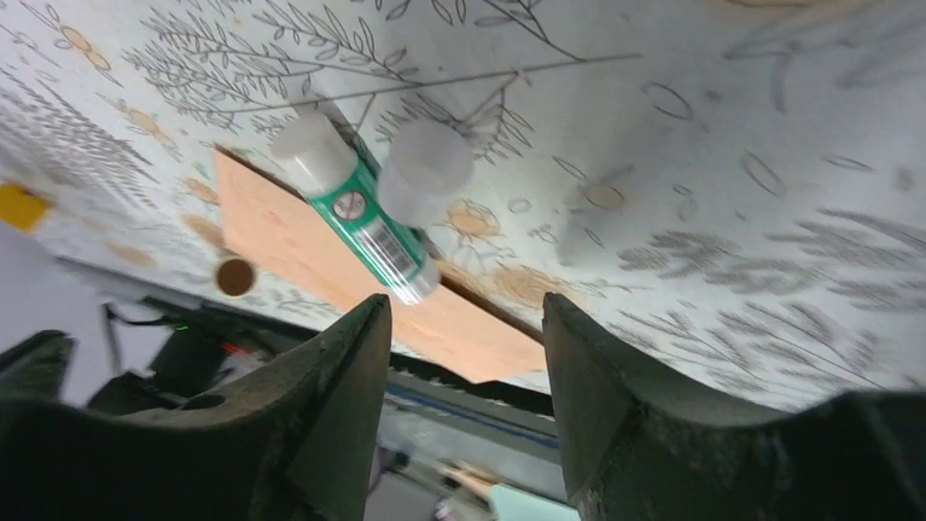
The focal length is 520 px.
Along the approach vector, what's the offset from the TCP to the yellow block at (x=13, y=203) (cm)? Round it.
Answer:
The yellow block at (x=13, y=203) is 17 cm ahead.
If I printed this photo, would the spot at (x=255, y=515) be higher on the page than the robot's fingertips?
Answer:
No.
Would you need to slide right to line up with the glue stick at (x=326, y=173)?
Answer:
No
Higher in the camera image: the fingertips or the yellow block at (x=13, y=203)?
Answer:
The yellow block at (x=13, y=203) is higher in the camera image.
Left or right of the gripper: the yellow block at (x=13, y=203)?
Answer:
Looks like left.
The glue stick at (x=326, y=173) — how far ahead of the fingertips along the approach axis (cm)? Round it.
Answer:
The glue stick at (x=326, y=173) is 2 cm ahead.
